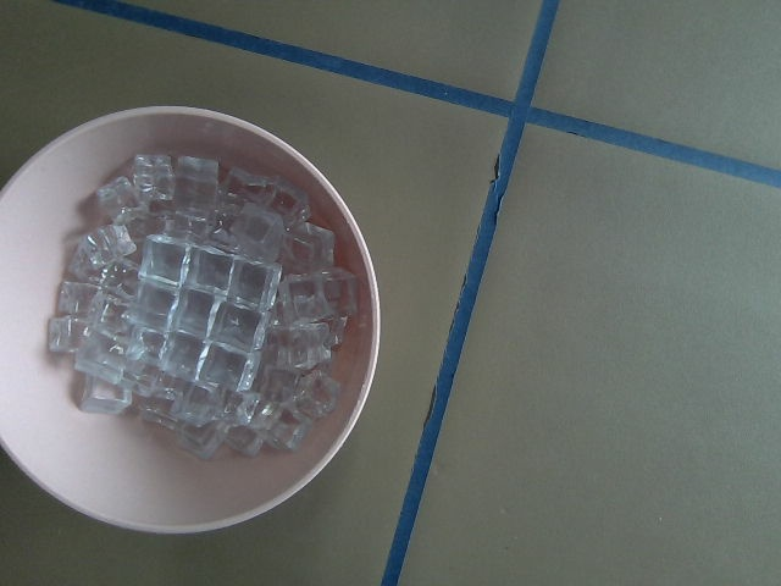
Poking the pink bowl at (117, 469) so it moves toward the image's vertical centre line: left or right side?
left
Were the pink bowl at (117, 469) exchanged with an item placed at the very middle of the picture, in which direction, right or left, would the pink bowl at (117, 469) be carried?
right
To push the ice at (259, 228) off the nearer of the photo's left and right edges, which side of it do I poke, left or right?
right
If you guide a person sharing the camera's view toward the ice by clock directions, with 12 straight ahead, is it closer to 3 o'clock or 9 o'clock?
9 o'clock
